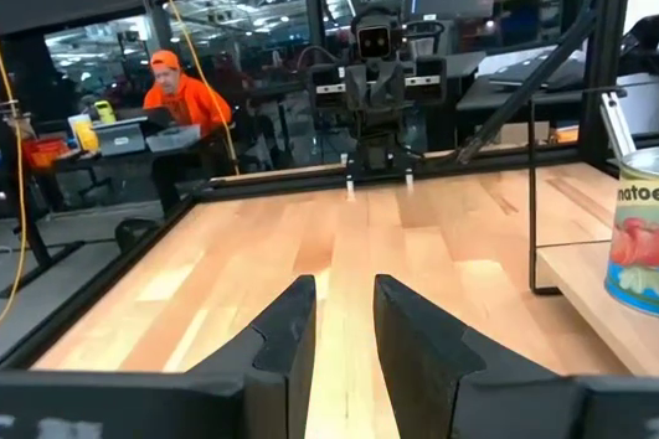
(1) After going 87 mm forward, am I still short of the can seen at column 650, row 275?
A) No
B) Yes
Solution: B)
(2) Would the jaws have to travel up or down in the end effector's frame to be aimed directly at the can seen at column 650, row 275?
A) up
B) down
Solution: B)
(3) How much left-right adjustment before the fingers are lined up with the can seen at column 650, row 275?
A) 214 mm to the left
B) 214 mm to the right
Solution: B)
